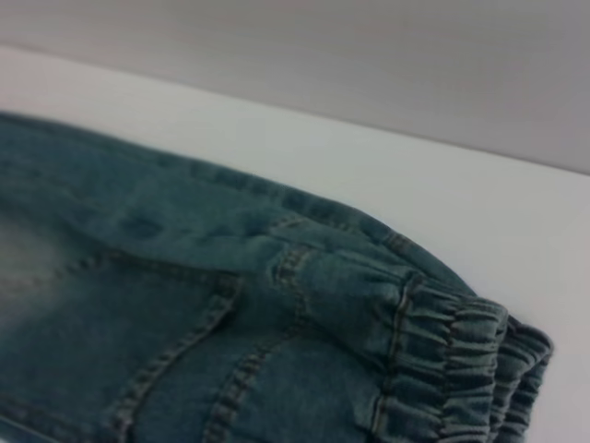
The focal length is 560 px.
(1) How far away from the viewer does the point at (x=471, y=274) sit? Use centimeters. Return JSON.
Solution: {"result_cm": 30.0}
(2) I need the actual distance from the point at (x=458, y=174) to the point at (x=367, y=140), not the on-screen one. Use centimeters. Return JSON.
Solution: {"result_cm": 6.4}
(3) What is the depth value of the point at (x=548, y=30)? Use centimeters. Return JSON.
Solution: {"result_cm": 26.0}
